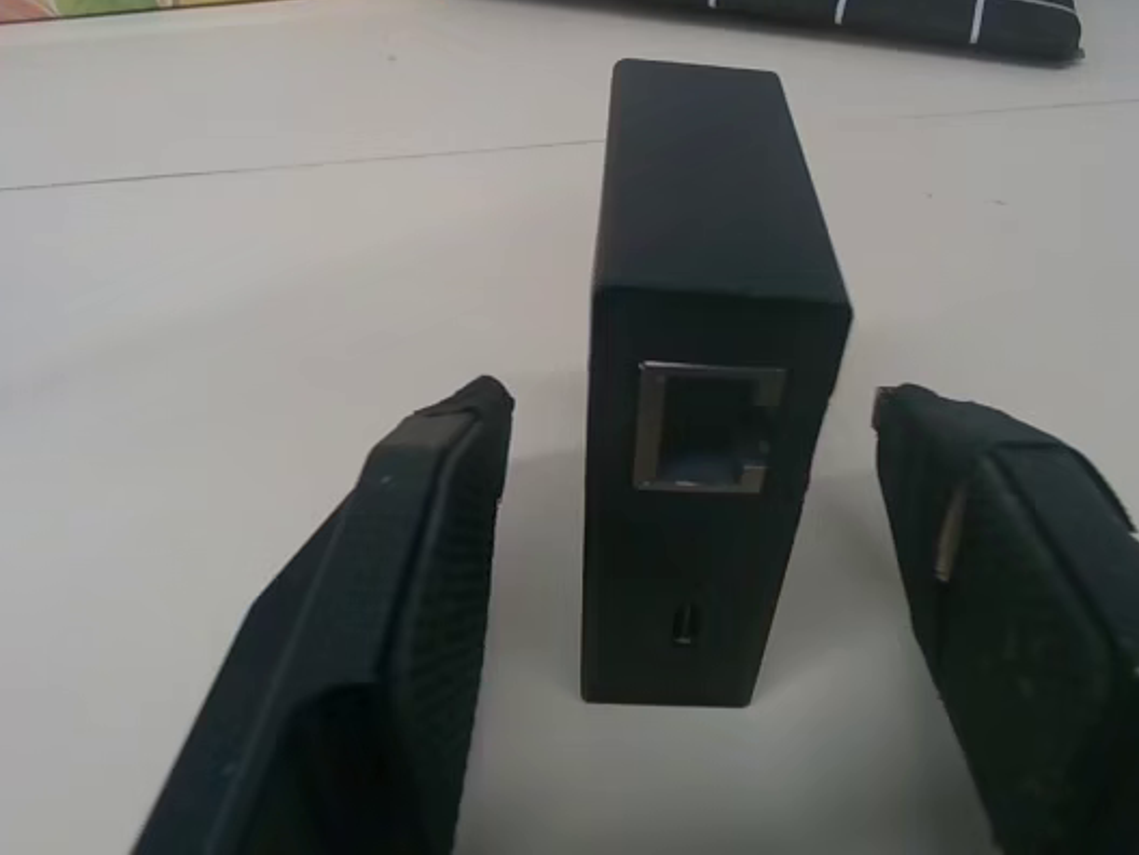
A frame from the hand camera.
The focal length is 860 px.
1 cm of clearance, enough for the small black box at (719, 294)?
no
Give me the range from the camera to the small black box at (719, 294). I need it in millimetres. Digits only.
69
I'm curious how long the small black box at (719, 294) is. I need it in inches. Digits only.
3.2
